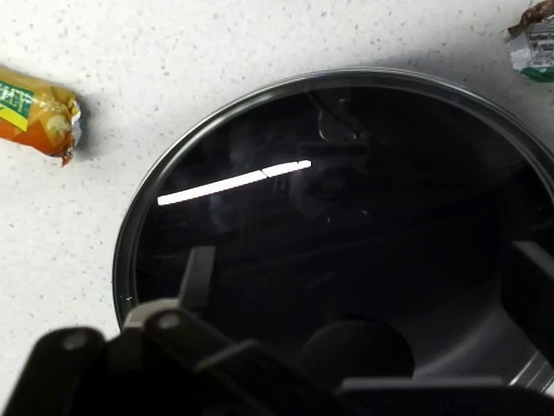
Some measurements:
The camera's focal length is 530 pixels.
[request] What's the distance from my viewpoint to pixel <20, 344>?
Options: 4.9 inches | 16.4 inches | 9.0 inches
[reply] 16.4 inches
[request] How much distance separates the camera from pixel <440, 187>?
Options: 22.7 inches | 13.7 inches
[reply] 13.7 inches
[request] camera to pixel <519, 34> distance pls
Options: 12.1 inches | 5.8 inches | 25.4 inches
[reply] 12.1 inches
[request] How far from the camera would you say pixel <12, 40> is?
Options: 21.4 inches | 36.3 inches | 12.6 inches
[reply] 12.6 inches
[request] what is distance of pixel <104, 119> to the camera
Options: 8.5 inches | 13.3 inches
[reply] 13.3 inches
